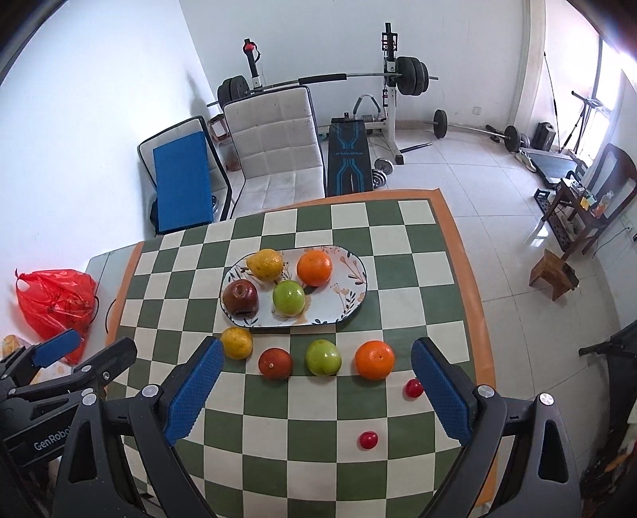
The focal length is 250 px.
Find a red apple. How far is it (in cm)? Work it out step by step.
Location: (239, 299)
Edges: (240, 279), (240, 316)
Span in pixels = 316 - 279 = 37 px
Physical span ~ 6.5 cm
Depth = focal length * physical span / span in pixels = 250 * 6.5 / 37 = 43.9 cm
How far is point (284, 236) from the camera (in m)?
0.540
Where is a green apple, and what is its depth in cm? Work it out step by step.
Location: (323, 360)
Edges: (305, 357), (341, 357)
Span in pixels = 341 - 305 = 36 px
Physical span ~ 5.5 cm
Depth = focal length * physical span / span in pixels = 250 * 5.5 / 36 = 38.2 cm
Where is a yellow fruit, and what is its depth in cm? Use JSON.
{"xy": [235, 338], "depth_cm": 37.8}
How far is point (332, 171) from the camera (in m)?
1.528
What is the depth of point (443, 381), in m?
0.078
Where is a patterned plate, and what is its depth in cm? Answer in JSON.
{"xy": [330, 303], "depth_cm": 43.6}
